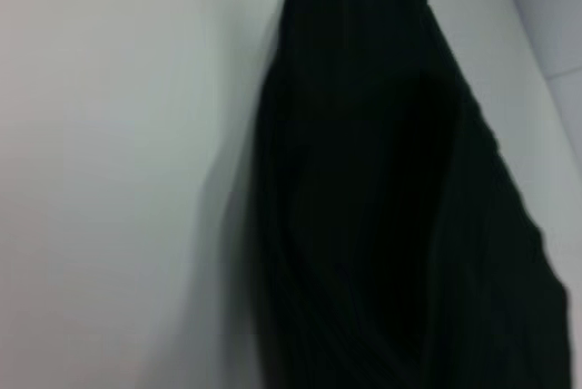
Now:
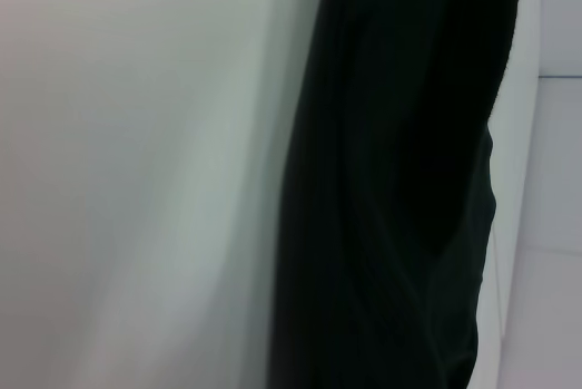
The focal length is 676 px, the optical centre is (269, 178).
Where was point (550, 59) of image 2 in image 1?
out of view
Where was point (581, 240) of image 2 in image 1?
out of view
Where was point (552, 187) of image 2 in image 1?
out of view
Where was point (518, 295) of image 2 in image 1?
out of view
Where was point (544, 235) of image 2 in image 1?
out of view
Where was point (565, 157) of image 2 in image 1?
out of view
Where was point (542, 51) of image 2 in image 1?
out of view
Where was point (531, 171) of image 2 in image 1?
out of view
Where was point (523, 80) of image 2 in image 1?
out of view
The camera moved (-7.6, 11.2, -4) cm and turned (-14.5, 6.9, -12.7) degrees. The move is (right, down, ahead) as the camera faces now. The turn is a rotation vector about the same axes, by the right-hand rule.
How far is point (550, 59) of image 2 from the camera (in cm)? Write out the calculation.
Same point in image 1: out of view, so can't triangulate
Depth ≈ 127.0 cm
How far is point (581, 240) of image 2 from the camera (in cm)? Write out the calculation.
Same point in image 1: out of view, so can't triangulate
Depth ≈ 110.5 cm
